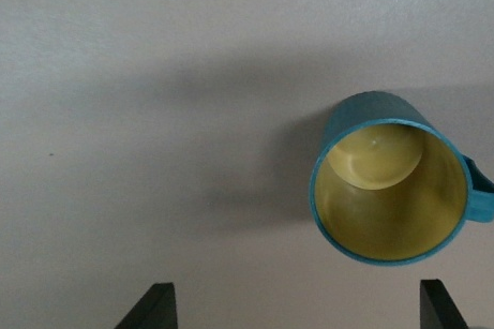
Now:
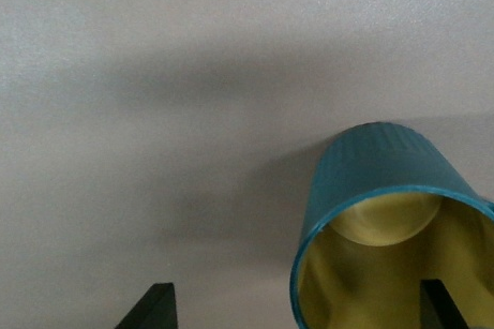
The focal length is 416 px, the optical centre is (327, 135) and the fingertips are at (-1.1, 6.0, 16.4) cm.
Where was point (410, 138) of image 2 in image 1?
[397, 100]
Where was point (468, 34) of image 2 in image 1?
[442, 24]
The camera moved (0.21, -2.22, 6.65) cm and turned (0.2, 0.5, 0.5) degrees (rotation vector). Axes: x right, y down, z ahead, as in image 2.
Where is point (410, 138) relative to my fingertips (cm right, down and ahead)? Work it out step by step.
Match in image 1: (397, 100)
Lens distortion: small
With the camera's turn undone = (397, 100) rotated by (-0.2, -0.5, -0.5) degrees = (393, 101)
Parallax in y = 101 − 138 = -37 px
Pixels from centre = 101 − 135 = -34 px
Depth = (focal length × move down − pixels from centre × move ahead) ÷ parallax = (416 × (-2.22) − (-34) × 6.65) ÷ (-37) = (-923.52 − (-226.1)) ÷ (-37) = -697.42 ÷ (-37) = 18.8 cm
Right of the camera = (x − centre x) × depth ÷ focal length = (410 − 327) × 18.8 ÷ 416 = 3.8 cm
Down from the camera = (y − centre y) × depth ÷ focal length = (138 − 135) × 18.8 ÷ 416 = 0.1 cm
Offset = (right, down, depth) − fingertips = (3.8, 0.1, 18.8) − (-1.1, 6.0, 16.4) = (4.9, -5.9, 2.4) cm
Would closing now pinch that exact spot? no
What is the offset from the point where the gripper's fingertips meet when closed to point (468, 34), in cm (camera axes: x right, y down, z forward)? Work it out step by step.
Match in image 1: (442, 24)
Lens distortion: small
With the camera's turn undone = (442, 24) rotated by (-0.2, -0.5, -0.5) degrees = (437, 25)
Parallax in x = 437 − 468 = -31 px
Pixels from centre = 437 − 327 = 110 px
Depth = (focal length × move right − pixels from centre × move ahead) ÷ parallax = (416 × 0.21 − 110 × 6.65) ÷ (-31) = (87.36 − 731.5) ÷ (-31) = -644.14 ÷ (-31) = 20.8 cm
Right of the camera = (x − centre x) × depth ÷ focal length = (468 − 327) × 20.8 ÷ 416 = 7.1 cm
Down from the camera = (y − centre y) × depth ÷ focal length = (34 − 135) × 20.8 ÷ 416 = -5.1 cm
Offset = (right, down, depth) − fingertips = (7.1, -5.1, 20.8) − (-1.1, 6.0, 16.4) = (8.2, -11.1, 4.4) cm
Would closing now pinch that exact spot? no
